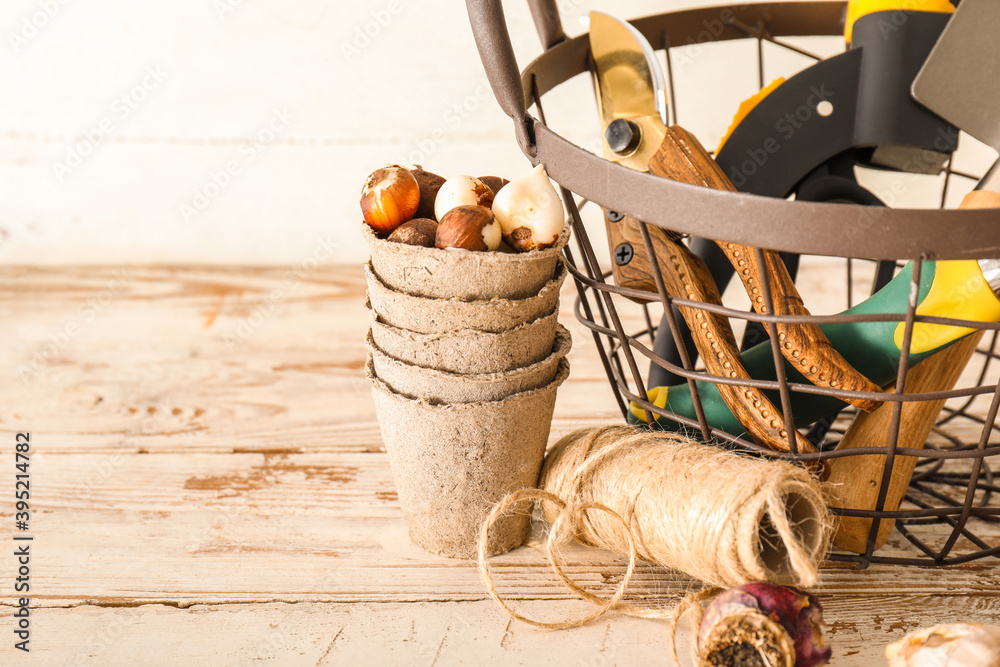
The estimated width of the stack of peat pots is 8.1 cm.
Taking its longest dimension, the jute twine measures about 13.1 cm.
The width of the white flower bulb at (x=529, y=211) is 2.8 cm.
